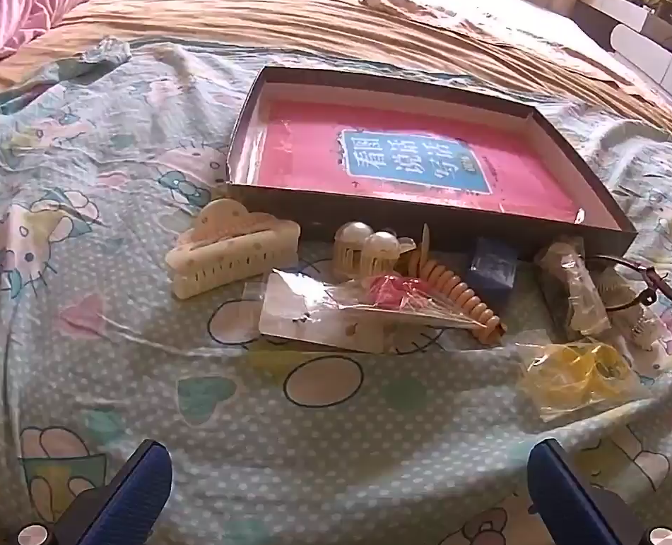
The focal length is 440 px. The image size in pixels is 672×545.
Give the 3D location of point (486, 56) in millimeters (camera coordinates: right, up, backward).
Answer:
(258, 388, -670)

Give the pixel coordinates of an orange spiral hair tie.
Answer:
[465, 301]

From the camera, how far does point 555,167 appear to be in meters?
0.396

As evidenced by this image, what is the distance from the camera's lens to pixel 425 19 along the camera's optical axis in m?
0.778

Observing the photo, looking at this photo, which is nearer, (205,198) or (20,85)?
(205,198)

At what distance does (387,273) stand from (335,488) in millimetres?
114

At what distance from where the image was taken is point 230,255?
0.746 feet

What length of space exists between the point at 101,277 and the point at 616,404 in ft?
1.009

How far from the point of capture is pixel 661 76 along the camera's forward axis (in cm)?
147.6

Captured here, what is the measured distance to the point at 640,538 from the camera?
0.057 metres

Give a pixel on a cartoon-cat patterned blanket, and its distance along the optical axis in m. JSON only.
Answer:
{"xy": [101, 372], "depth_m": 0.196}

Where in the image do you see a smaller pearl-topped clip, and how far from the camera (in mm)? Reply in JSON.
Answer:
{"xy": [369, 248], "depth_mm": 229}

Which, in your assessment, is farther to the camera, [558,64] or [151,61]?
[558,64]

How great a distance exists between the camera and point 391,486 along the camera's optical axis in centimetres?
16.4

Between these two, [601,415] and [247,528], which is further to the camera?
[601,415]

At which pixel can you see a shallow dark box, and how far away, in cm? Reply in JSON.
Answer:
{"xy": [576, 165], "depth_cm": 36.5}

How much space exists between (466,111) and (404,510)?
41.0cm

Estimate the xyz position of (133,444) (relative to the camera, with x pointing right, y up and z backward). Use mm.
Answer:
(-96, -78, -177)

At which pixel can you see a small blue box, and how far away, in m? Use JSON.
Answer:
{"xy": [493, 270], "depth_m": 0.250}

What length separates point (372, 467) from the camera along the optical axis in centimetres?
17.7

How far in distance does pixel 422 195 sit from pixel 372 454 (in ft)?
0.681

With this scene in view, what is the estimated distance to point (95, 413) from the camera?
7.21 inches
